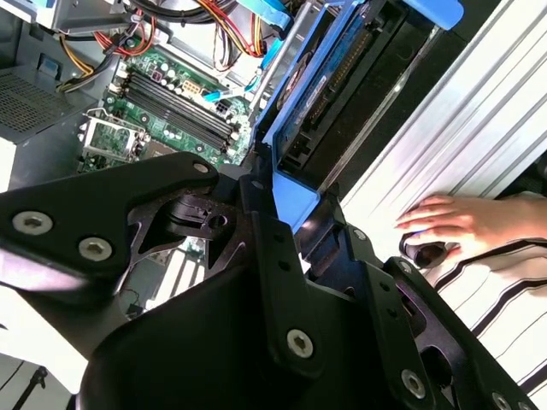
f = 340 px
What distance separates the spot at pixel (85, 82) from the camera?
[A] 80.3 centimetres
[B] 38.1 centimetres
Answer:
B
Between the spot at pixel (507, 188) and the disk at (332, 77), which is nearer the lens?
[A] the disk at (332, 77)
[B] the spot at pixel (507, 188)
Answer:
A
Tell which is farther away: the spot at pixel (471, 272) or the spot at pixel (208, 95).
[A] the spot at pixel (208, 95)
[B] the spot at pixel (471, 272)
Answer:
B
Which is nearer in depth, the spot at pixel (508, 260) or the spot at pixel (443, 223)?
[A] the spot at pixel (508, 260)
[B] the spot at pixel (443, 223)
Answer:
B
